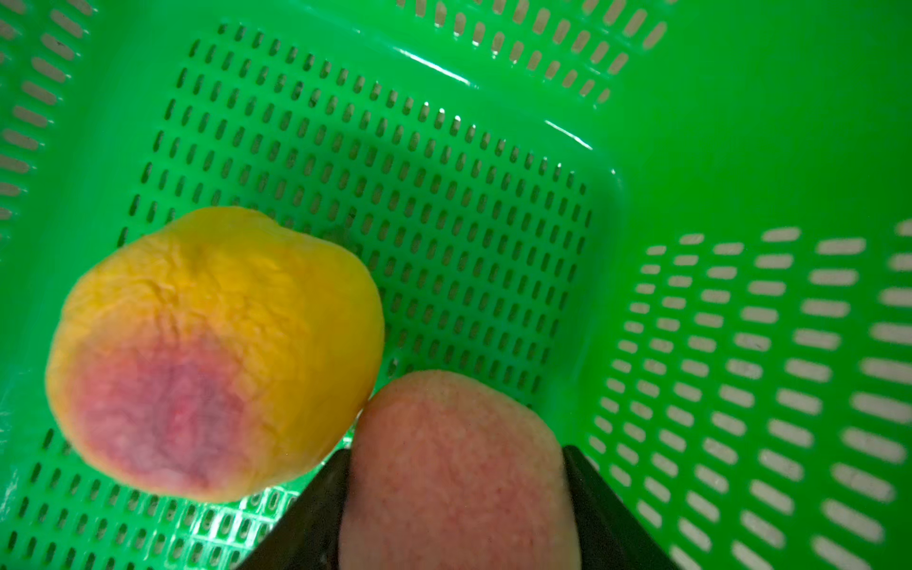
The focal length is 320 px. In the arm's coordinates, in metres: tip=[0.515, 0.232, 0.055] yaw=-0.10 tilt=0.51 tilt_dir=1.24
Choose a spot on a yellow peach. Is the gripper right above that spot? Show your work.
Yellow peach: at (212, 346)
Going straight down, the gripper lands at: (456, 466)
Offset right in the picture ≈ -0.051 m
Offset up in the picture ≈ 0.038 m
Picture right, in the arm's axes = (cos(yaw), sin(yaw)) = (cos(-0.10), sin(-0.10)) = (0.995, -0.100)
Picture up, in the arm's axes = (-sin(yaw), cos(yaw)) = (0.100, 0.995)
Move = offset right × picture right + offset up × picture up = -0.051 × (0.995, -0.100) + 0.038 × (0.100, 0.995) = (-0.047, 0.043) m
New position = tip + move = (0.515, 0.232) + (-0.047, 0.043) = (0.468, 0.275) m
Distance to move = √((-0.047)² + 0.043²) = 0.064 m
Lined up (within 0.02 m)? 0.064 ≥ 0.02, so no
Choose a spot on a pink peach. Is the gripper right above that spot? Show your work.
Pink peach: at (459, 470)
Going straight down, the gripper lands at: (456, 466)
Offset right in the picture ≈ -0.003 m
Offset up in the picture ≈ 0.014 m
Picture right, in the arm's axes = (cos(yaw), sin(yaw)) = (cos(-0.10), sin(-0.10)) = (0.995, -0.100)
Picture up, in the arm's axes = (-sin(yaw), cos(yaw)) = (0.100, 0.995)
Move = offset right × picture right + offset up × picture up = -0.003 × (0.995, -0.100) + 0.014 × (0.100, 0.995) = (-0.002, 0.014) m
New position = tip + move = (0.515, 0.232) + (-0.002, 0.014) = (0.513, 0.246) m
Distance to move = √((-0.002)² + 0.014²) = 0.014 m
Lined up (within 0.02 m)? 0.014 < 0.02, so yes
